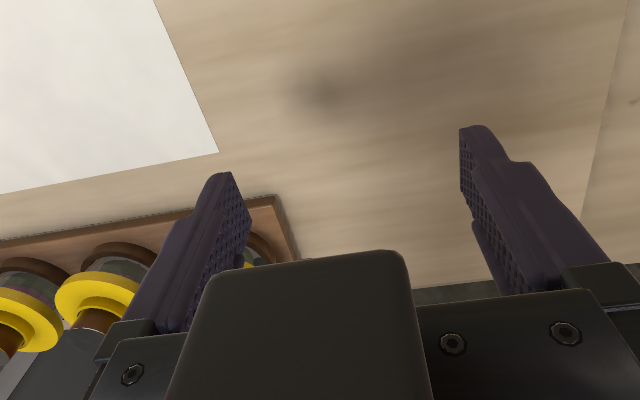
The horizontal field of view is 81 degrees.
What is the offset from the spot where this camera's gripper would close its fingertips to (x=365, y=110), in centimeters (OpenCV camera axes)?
(2.1, -5.3, 10.4)

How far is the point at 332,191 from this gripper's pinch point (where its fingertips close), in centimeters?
14.6

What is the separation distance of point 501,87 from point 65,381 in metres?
1.050

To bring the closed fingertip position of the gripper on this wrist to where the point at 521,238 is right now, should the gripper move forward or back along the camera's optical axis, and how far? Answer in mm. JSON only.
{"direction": "back", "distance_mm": 65}

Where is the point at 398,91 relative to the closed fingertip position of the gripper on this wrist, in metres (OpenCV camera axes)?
(0.042, -0.064, 0.095)

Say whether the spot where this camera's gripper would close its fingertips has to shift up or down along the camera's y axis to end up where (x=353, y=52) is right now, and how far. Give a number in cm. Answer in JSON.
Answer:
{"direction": "up", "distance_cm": 8.4}

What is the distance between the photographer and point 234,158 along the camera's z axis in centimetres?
28.9

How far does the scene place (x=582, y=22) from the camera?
223 millimetres

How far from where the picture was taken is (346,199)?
0.308 meters

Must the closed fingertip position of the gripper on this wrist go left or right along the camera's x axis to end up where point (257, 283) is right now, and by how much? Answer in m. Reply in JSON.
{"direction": "left", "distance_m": 0.020}

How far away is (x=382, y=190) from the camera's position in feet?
0.987

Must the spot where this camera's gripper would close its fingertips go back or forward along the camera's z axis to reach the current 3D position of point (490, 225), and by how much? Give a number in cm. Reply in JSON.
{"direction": "back", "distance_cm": 3.8}

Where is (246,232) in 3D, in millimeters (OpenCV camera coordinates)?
(-31, 14, 161)

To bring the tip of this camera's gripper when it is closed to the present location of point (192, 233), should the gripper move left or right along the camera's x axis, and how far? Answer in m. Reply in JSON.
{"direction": "left", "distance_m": 0.053}

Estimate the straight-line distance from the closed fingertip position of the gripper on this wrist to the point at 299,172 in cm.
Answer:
13.9

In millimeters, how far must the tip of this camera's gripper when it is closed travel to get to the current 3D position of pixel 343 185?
142

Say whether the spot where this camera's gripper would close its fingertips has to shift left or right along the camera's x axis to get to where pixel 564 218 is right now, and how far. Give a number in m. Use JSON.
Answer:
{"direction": "right", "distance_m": 0.050}

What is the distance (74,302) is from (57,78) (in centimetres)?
17.3

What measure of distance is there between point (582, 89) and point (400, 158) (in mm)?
124

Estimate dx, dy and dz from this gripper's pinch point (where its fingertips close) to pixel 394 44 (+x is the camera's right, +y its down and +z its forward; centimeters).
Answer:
(3.6, -8.8, 7.7)
